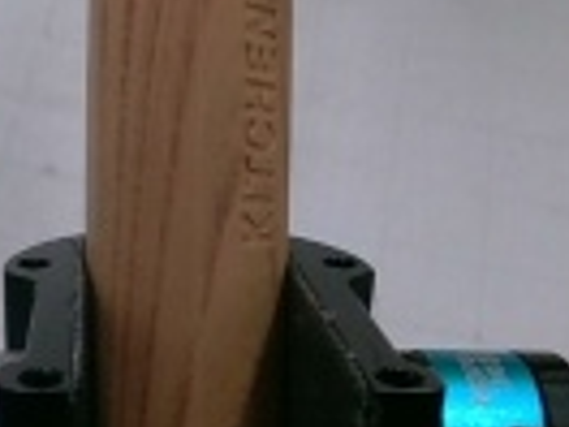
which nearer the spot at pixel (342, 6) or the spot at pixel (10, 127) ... The spot at pixel (10, 127)
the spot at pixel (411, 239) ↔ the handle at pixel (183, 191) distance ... 168 millimetres
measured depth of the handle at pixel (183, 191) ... 80 millimetres
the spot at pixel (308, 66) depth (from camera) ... 261 millimetres
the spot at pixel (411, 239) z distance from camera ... 243 millimetres
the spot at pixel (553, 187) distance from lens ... 259 millimetres
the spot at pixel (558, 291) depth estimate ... 245 millimetres
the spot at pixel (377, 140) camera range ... 254 millimetres
